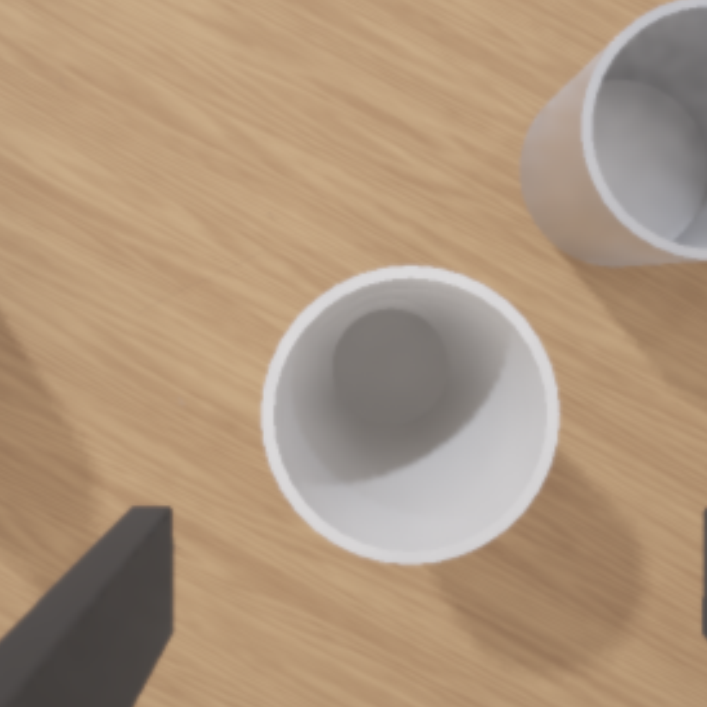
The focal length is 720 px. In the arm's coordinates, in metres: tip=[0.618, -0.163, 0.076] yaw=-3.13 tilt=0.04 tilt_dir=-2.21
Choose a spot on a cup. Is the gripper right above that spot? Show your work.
Cup: at (411, 414)
Going straight down, the gripper lands at: (387, 395)
Gap right in the image ~ 0.010 m
Gap up in the image ~ -0.007 m
Image right, in the arm's axes = (cos(yaw), sin(yaw)) = (cos(-3.13), sin(-3.13)) = (-1.000, -0.012)
Image up, in the arm's axes = (-sin(yaw), cos(yaw)) = (0.012, -1.000)
Move = gap right * image right + gap up * image up = 0.010 * (-1.000, -0.012) + (-0.007) * (0.012, -1.000) = (-0.010, 0.007) m
Goal = tip + move = (0.618, -0.163) + (-0.010, 0.007) = (0.608, -0.156) m
Length of the move = sqrt((-0.010)**2 + 0.007**2) = 0.012 m
Lined up (within 0.02 m)? 0.012 < 0.02, so yes
